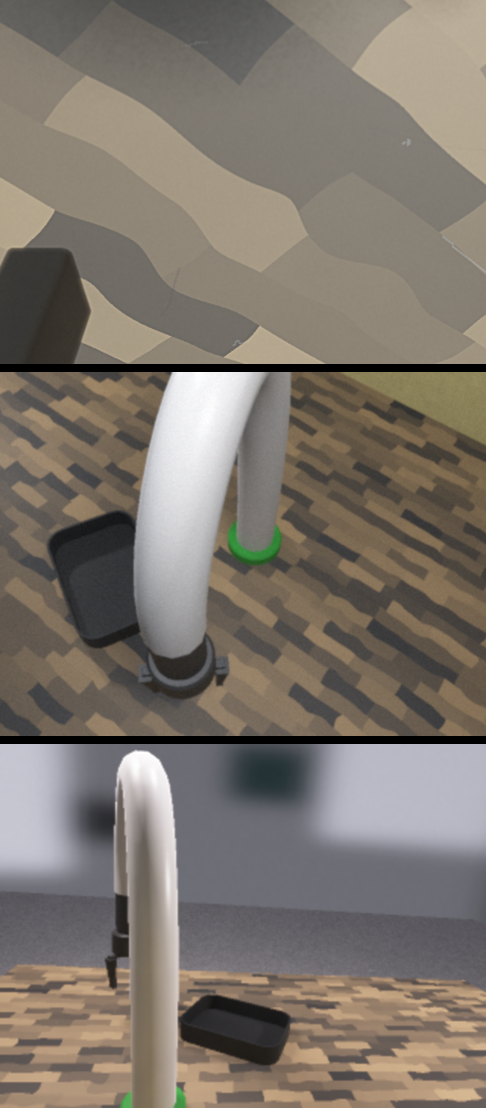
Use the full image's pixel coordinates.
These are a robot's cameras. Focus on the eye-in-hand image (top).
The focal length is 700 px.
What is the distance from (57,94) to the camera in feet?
0.586

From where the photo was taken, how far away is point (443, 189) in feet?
0.615

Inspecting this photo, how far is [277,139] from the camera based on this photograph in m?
0.182

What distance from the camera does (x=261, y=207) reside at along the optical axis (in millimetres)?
197

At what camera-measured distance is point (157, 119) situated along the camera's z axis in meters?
0.181

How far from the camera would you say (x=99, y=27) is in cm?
16.6

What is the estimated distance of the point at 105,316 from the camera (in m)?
0.231

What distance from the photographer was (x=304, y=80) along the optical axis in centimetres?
17.0

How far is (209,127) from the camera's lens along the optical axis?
181 millimetres
